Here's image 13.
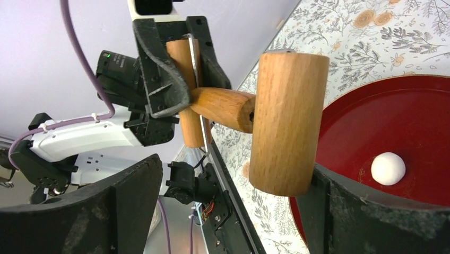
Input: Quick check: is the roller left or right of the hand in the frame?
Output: Right.
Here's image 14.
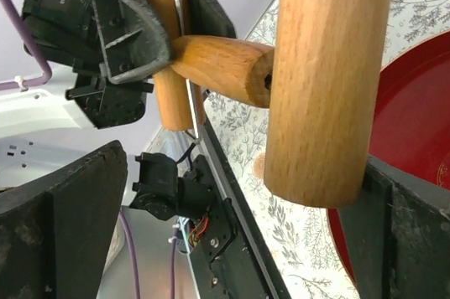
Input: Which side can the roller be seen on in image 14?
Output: Right.
